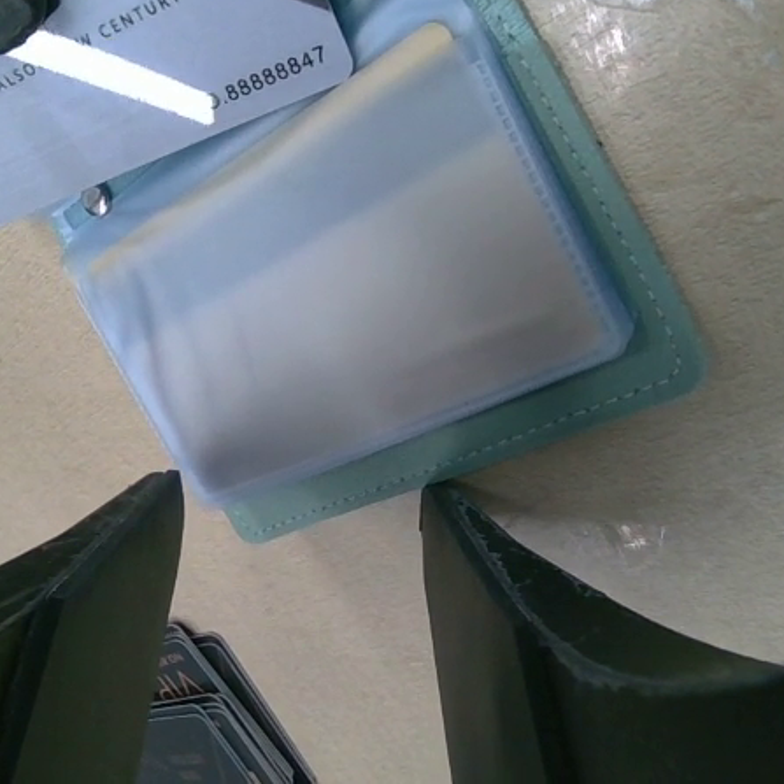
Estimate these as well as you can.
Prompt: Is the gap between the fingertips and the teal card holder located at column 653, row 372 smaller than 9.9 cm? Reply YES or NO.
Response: YES

